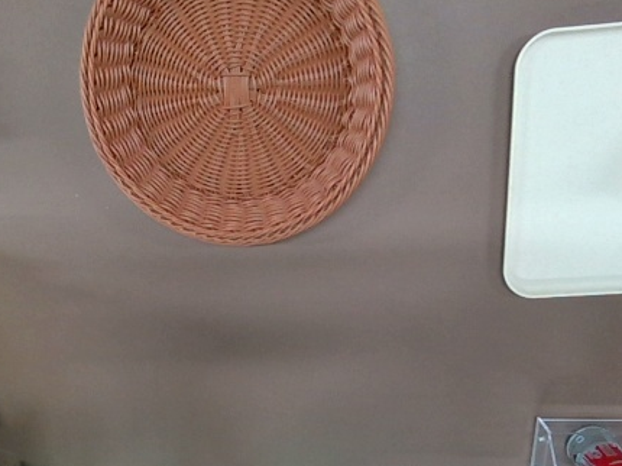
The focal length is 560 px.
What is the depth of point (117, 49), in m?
0.541
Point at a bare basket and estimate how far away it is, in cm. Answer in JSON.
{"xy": [237, 90], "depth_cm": 55.6}
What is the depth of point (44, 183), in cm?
61.7
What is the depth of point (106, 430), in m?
0.718
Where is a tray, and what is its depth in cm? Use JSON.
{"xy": [606, 159], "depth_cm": 55.6}
